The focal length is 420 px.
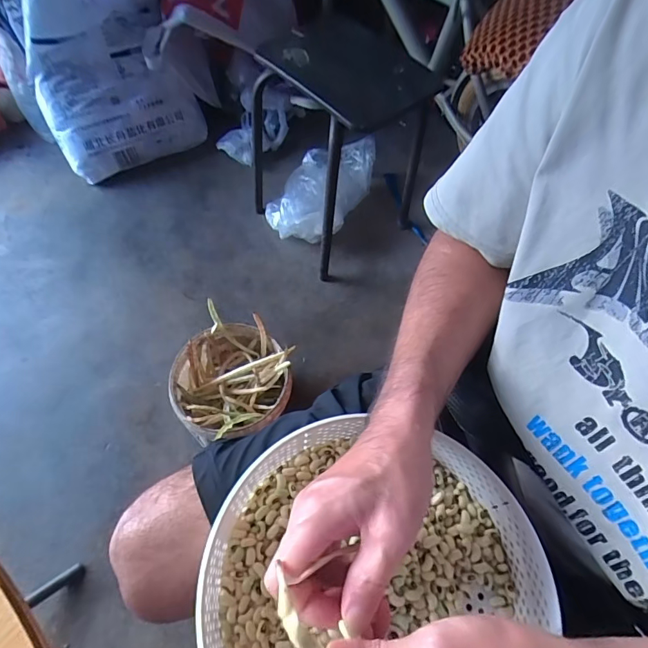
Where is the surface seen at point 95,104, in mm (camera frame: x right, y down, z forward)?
(-614, -590, 1132)

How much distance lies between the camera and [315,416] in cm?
41.7

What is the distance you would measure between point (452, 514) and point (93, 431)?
748mm

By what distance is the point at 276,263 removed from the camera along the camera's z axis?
108.9 centimetres

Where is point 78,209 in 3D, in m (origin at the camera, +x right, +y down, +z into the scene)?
(-0.656, -0.306, 1.129)

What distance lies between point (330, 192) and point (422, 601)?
715 mm

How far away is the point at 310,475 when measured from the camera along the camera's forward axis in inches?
14.34

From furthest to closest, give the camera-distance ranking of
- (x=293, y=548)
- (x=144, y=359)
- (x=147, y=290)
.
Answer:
(x=147, y=290) → (x=144, y=359) → (x=293, y=548)

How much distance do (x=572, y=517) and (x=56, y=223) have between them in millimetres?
1258

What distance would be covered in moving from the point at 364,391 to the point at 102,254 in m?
0.904

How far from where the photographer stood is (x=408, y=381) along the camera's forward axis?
297mm

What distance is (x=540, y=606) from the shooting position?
0.302 metres

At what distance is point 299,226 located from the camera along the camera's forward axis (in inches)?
41.97

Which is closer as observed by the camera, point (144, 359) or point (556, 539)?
point (556, 539)

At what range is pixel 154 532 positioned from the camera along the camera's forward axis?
348 millimetres

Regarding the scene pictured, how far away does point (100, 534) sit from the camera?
0.747 metres

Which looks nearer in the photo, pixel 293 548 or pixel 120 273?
pixel 293 548

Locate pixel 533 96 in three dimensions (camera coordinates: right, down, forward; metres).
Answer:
(0.135, -0.147, 0.273)

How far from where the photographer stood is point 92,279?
3.360 ft

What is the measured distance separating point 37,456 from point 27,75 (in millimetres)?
965

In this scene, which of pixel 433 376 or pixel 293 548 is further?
pixel 433 376

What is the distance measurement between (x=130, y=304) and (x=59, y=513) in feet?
1.475

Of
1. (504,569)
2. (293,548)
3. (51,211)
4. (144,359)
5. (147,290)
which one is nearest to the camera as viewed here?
(293,548)
